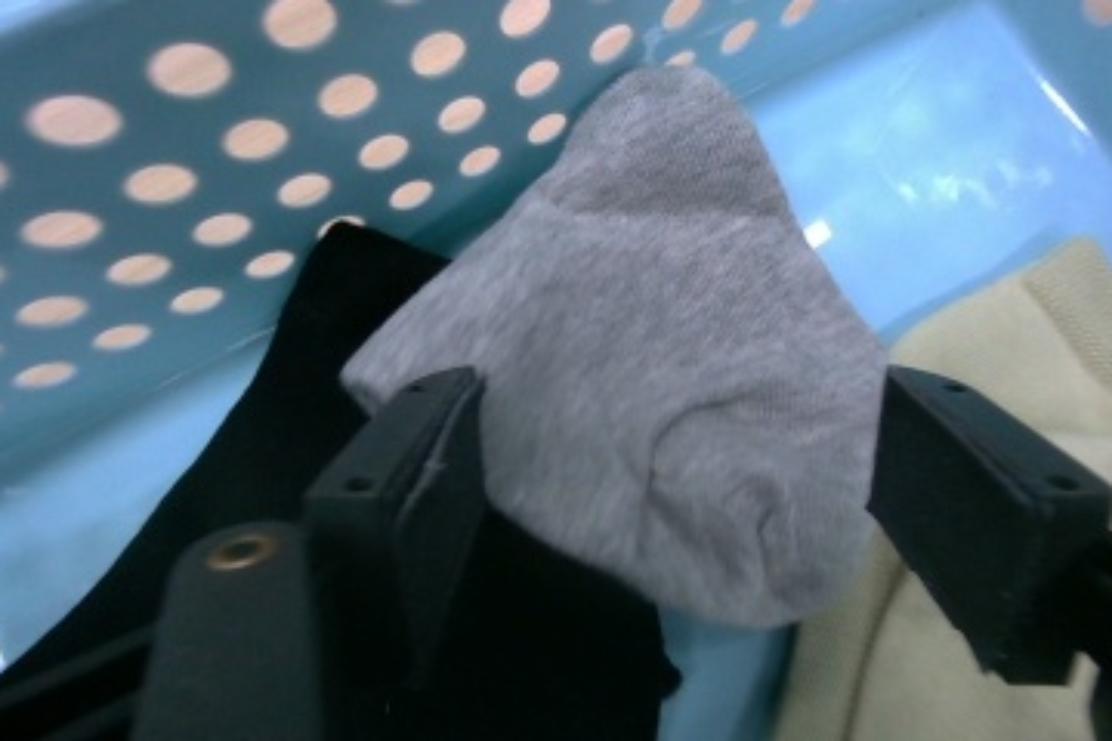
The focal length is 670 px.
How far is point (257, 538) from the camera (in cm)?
6.7
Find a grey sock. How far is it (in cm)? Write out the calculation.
Position in the image: (671, 338)
Opposite edges: (537, 536), (807, 248)
Size in the image = sqrt((807 - 537)^2 + (536 - 248)^2) = 395 px
True size: about 6.5 cm
Distance = focal length * true size / size in the image = 670 * 6.5 / 395 = 11.0 cm
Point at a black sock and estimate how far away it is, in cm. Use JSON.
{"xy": [270, 449], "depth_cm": 12.8}
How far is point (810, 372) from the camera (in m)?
0.108
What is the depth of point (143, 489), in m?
0.138
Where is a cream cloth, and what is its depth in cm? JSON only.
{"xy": [1070, 372], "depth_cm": 14.3}
